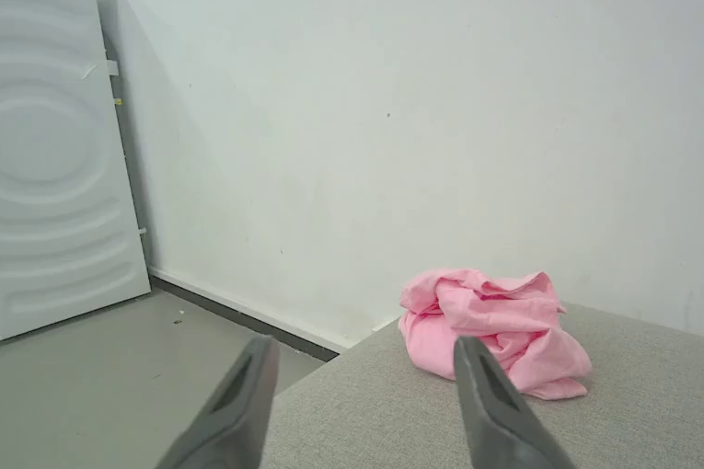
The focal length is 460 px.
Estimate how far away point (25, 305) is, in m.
1.214
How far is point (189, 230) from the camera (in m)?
1.364
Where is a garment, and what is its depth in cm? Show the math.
Position in the image: (460, 303)
Opposite edges: (401, 328), (572, 337)
Span in the image = sqrt((572 - 401)**2 + (337 - 328)**2) = 171 px
True span ~ 15.0 cm
Distance from the camera = focal length * true span / span in the image = 460 * 15.0 / 171 = 40.4 cm
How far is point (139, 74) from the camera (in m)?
1.247
